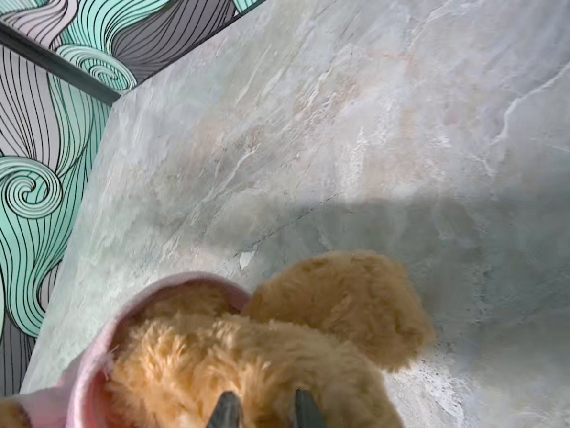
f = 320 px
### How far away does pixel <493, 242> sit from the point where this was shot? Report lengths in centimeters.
18.2 cm

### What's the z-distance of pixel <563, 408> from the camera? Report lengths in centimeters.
14.5 cm

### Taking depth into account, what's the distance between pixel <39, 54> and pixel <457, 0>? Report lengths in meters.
0.783 m

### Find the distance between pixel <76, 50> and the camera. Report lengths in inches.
25.8 in

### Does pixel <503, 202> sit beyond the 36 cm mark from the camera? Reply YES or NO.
NO

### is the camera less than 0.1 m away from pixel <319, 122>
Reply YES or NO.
NO

